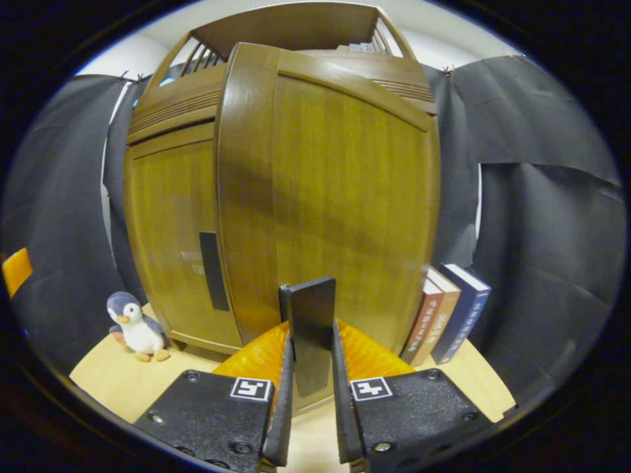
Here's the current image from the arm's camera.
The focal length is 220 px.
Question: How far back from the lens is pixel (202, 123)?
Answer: About 0.244 m.

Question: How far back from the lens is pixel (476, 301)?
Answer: About 0.326 m.

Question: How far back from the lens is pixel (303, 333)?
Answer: About 0.110 m.

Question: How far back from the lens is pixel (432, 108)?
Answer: About 0.218 m.

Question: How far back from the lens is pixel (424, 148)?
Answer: About 0.217 m.

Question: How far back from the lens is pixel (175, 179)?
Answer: About 0.267 m.

